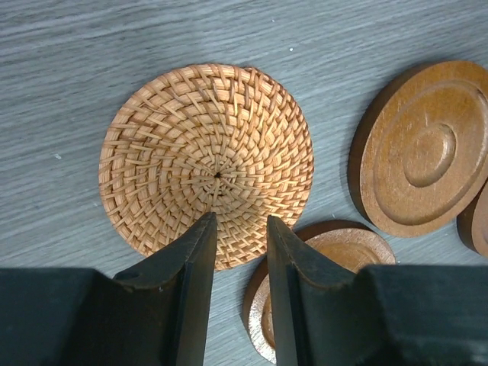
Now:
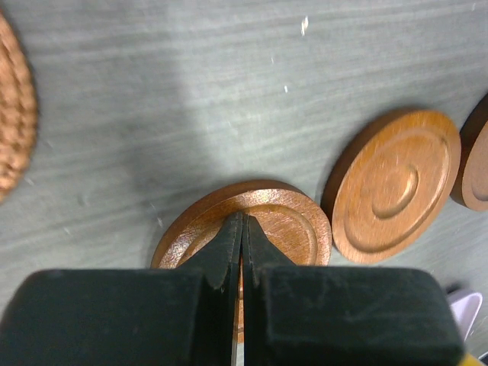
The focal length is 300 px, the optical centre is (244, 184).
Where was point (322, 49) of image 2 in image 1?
[324, 3]
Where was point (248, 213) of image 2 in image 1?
moved
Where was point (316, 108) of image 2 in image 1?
[327, 67]
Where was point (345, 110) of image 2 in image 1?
[359, 67]
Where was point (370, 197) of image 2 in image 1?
[402, 163]
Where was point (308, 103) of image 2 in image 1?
[317, 62]
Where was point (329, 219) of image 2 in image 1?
[357, 187]
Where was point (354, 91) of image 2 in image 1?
[366, 47]
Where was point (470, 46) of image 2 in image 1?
out of view
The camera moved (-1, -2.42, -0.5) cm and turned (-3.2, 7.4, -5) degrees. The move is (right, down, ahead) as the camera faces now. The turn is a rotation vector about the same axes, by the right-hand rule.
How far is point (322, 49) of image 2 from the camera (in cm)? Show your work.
Same point in image 1: (324, 3)
Lens distortion: small
Corrected for the turn = (324, 3) rotated by (3.2, -7.4, 5) degrees = (302, -9)
Shift in y = -9 − 49 = -58 px
Pixels from centre = -9 − 184 = -193 px
Depth = (focal length × move down − pixels from centre × move ahead) ÷ shift = (300 × (-2.42) − (-193) × (-0.5)) ÷ (-58) = (-726 − 96.5) ÷ (-58) = -822.5 ÷ (-58) = 14.2 cm
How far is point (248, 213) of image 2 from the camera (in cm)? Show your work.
Same point in image 1: it moved, so can't triangulate
Depth by eye ≈ 15.0 cm
